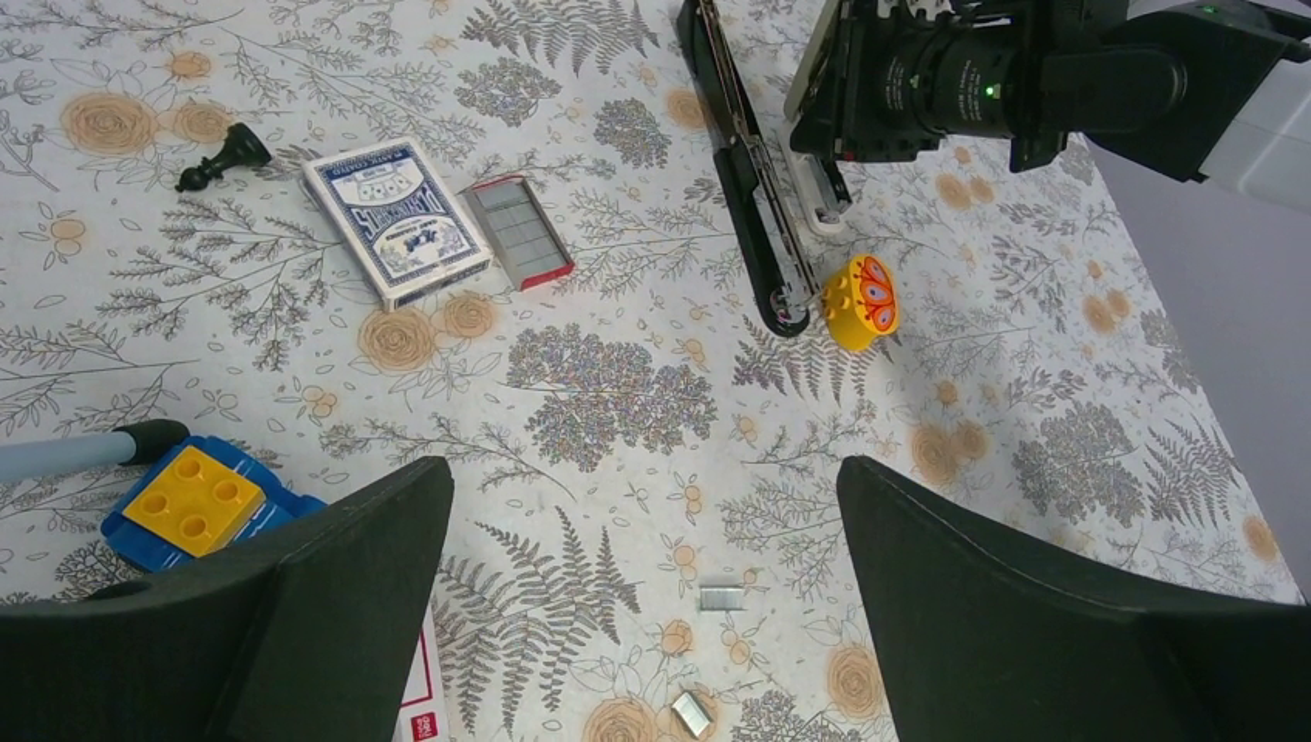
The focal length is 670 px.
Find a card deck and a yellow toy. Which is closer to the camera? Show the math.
Card deck: at (410, 221), depth ~ 36.6 cm
Yellow toy: at (860, 302), depth ~ 45.7 cm
Depths: 36.6 < 45.7
Closer: card deck
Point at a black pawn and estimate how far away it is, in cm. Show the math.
Position in the image: (224, 155)
Edge pixels: (203, 189), (257, 136)
Apparent size = sqrt((257 - 203)**2 + (189 - 136)**2) = 76 px
True size ~ 4.0 cm
Depth = focal length * true size / apparent size = 670 * 4.0 / 76 = 35.3 cm
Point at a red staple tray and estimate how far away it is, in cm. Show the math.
Position in the image: (521, 232)
Edge pixels: (491, 181), (548, 282)
Apparent size = sqrt((548 - 491)**2 + (282 - 181)**2) = 116 px
True size ~ 7.2 cm
Depth = focal length * true size / apparent size = 670 * 7.2 / 116 = 41.6 cm
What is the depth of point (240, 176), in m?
0.358
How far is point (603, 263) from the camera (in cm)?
42.7
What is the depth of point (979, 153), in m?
0.640
